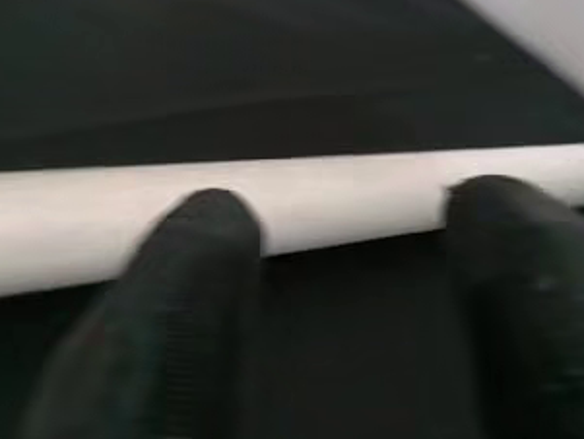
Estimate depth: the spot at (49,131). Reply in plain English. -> It's roughly 34.1 cm from the lens.
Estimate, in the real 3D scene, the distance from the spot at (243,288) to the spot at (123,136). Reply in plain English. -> Close to 28.0 cm.
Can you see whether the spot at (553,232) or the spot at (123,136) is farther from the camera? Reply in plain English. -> The spot at (123,136) is deeper.
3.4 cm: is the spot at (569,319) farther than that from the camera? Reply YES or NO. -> YES.
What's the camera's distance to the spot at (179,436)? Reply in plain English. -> 6.3 cm or so.
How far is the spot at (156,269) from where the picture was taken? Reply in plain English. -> About 7.6 cm.
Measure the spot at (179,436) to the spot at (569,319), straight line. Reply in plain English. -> Around 3.3 cm.
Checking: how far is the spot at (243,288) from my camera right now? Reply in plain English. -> Approximately 8.2 cm.
